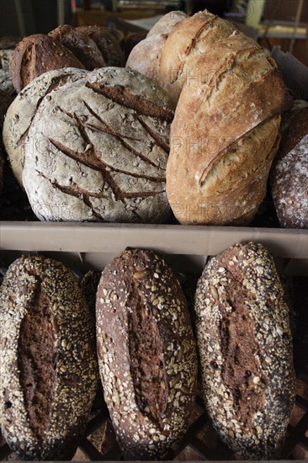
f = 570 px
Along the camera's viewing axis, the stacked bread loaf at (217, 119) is 0.702 m out.
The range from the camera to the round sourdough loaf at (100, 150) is 0.746 m.
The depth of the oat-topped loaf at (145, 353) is 0.699 m.
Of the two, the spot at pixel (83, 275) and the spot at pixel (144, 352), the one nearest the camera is the spot at pixel (144, 352).
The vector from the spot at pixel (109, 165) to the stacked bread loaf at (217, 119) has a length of 0.154 m.
